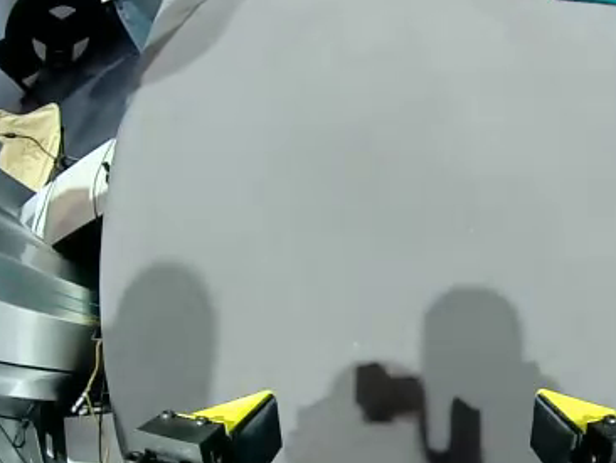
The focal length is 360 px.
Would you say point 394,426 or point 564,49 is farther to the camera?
point 564,49

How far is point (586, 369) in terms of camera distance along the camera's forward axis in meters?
0.181

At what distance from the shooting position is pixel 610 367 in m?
0.174

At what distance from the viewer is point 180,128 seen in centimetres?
38.0

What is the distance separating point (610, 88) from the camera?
0.840ft

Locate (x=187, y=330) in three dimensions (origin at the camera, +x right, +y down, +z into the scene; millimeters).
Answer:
(-106, 79, 285)

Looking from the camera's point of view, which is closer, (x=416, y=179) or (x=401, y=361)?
(x=401, y=361)

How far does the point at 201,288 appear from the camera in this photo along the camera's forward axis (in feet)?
0.967

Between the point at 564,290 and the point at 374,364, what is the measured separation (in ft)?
0.499

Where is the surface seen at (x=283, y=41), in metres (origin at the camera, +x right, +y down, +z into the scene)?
(-0.043, -0.229, 0.392)

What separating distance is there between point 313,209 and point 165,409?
215 mm

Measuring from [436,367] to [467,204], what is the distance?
0.127 meters

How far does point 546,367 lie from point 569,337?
2.9 cm

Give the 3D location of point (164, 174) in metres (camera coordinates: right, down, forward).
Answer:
(-0.157, -0.063, 0.360)

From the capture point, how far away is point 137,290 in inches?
12.48

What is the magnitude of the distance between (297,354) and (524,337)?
0.165 meters

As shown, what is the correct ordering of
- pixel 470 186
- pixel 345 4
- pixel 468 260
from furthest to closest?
pixel 345 4, pixel 470 186, pixel 468 260

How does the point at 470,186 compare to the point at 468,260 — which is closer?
the point at 468,260

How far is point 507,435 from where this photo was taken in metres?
0.184

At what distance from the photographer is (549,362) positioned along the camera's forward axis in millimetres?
193

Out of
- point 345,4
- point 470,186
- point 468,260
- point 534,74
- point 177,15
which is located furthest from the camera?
point 177,15

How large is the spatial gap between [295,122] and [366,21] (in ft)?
0.552

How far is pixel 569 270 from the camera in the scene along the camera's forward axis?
0.212 metres
